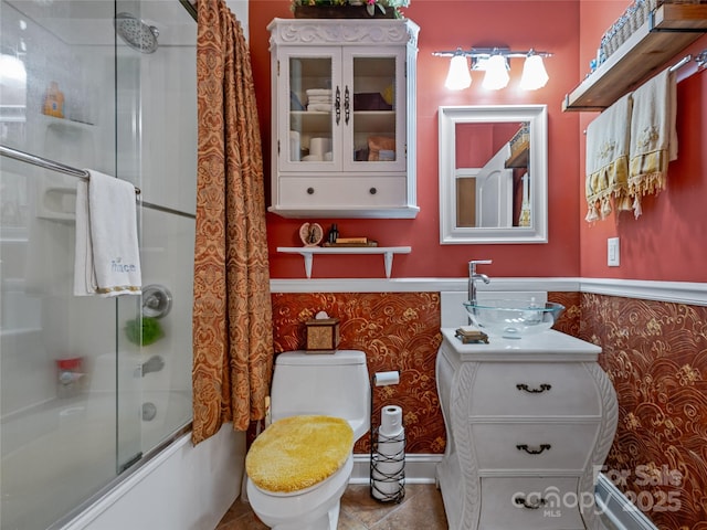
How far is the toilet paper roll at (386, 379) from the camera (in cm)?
174.4
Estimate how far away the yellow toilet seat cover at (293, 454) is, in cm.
128.1
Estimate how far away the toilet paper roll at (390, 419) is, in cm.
169.5
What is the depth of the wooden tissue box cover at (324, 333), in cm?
177.1
